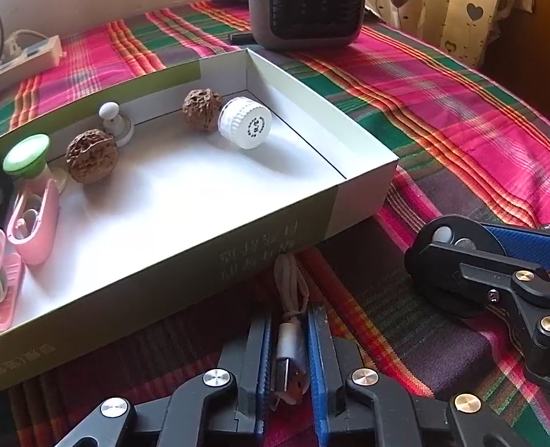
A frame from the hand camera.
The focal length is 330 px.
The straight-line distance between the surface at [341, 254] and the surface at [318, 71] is 19.3cm.
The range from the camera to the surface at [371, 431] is 6.3cm.
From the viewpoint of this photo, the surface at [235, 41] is 31.5cm away.
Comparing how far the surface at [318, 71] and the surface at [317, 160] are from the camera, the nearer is the surface at [317, 160].
